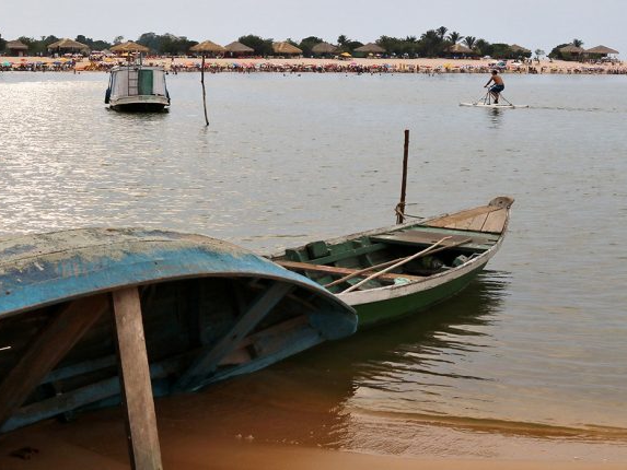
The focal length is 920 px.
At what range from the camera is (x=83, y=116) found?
159 feet

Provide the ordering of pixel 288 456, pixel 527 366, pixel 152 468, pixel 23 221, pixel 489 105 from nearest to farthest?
pixel 152 468
pixel 288 456
pixel 527 366
pixel 23 221
pixel 489 105

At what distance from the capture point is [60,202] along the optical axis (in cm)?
2036

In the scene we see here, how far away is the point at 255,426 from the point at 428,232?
5.41 metres

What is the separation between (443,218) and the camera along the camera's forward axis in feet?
43.5

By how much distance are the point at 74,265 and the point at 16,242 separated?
1.93 feet

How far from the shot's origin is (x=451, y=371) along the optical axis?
9.70m

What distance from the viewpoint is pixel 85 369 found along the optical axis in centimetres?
688

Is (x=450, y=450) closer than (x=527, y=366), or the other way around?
(x=450, y=450)

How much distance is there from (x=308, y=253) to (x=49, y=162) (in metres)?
19.2

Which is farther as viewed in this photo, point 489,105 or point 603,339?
point 489,105

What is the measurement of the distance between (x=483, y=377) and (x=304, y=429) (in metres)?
2.47

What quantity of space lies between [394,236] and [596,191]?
12.8 m

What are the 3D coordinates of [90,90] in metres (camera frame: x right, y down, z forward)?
(-18.84, -12.24, 77.23)

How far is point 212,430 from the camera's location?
752cm

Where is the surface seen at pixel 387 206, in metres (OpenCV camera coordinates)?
(1.66, -0.65, 20.47)

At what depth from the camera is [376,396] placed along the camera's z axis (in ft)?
29.1

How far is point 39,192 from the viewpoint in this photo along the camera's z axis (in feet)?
71.1

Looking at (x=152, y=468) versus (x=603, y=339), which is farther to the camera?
(x=603, y=339)

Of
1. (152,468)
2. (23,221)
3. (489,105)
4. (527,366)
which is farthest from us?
(489,105)

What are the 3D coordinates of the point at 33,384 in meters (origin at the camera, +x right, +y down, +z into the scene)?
(-1.86, 0.99, 6.06)

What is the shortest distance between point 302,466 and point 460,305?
550 centimetres

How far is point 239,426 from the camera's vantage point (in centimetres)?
769
